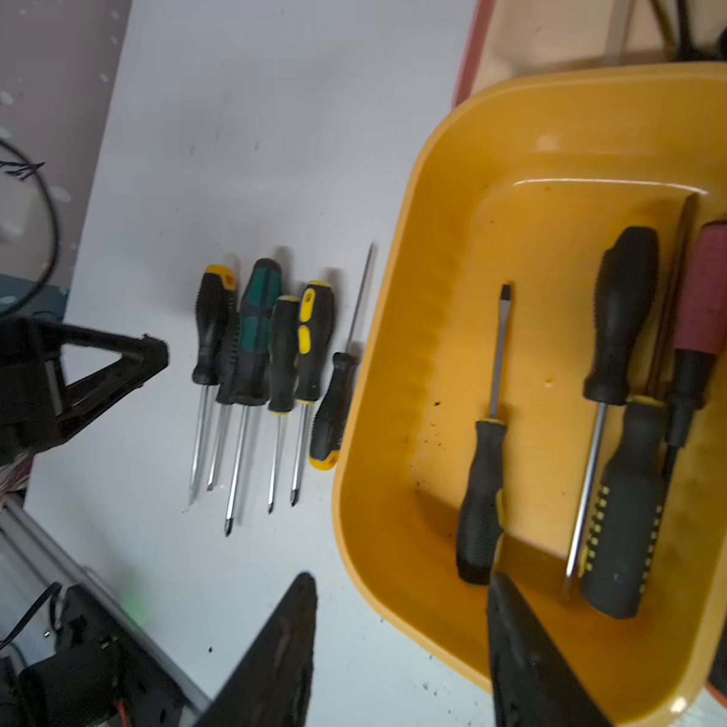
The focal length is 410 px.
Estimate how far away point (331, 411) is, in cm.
27.3
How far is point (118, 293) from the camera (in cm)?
45.1
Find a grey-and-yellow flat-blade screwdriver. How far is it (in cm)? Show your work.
Position in the image: (331, 417)
Opposite edges: (319, 469), (371, 244)
Apparent size = √((371 − 319)² + (469 − 244)²) = 231 px
Physical size ≈ 15.1 cm
Distance from the camera = focal length × physical size / apparent size = 410 × 15.1 / 231 = 26.8 cm
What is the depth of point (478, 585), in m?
0.214
